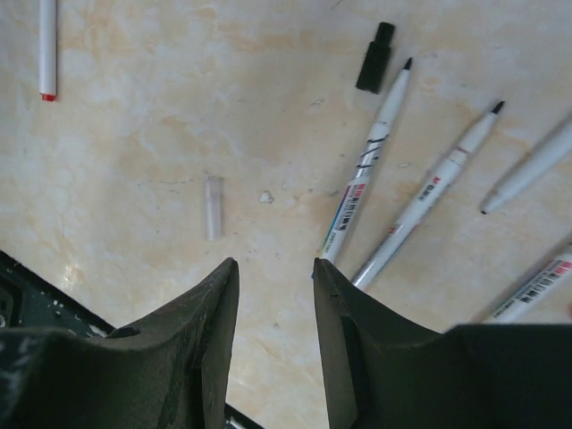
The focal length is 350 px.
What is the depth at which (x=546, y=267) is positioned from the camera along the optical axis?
0.595 ft

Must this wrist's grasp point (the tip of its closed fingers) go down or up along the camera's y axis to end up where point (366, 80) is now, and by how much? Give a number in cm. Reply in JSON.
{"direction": "up", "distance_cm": 9.1}

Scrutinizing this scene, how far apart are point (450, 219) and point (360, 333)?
0.478 ft

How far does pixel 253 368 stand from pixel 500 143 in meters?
0.216

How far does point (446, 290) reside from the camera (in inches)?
8.01

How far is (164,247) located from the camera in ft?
0.843

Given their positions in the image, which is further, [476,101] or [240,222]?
[240,222]

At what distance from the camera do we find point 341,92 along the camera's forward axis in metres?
0.197

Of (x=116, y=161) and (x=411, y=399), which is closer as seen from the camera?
(x=411, y=399)

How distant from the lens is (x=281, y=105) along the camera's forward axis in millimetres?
208

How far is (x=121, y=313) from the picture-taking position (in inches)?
11.23

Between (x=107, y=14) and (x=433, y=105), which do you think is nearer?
(x=433, y=105)

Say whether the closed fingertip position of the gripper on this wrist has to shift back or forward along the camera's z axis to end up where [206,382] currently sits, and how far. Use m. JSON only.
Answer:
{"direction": "back", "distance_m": 0.063}

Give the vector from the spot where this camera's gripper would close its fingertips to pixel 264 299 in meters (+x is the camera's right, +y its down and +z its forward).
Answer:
(-0.011, 0.037, 0.092)

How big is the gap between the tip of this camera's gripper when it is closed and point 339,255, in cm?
7.9

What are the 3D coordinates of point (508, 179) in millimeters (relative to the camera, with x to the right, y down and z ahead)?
(115, -20, 179)

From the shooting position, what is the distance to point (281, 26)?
19.8cm

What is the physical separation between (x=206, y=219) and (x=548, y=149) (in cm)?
19.9

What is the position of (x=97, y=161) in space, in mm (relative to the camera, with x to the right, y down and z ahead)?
(-139, -42, 258)

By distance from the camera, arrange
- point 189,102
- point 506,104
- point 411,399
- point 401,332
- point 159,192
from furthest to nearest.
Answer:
1. point 159,192
2. point 189,102
3. point 506,104
4. point 401,332
5. point 411,399

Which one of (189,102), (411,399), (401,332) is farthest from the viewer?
(189,102)

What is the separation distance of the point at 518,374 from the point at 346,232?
176 millimetres

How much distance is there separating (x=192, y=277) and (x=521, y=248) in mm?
209

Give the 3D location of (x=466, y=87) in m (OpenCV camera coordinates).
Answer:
(0.093, -0.067, 0.178)

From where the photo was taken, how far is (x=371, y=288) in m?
0.217

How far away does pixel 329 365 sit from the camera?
10.1cm

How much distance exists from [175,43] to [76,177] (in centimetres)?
13.0
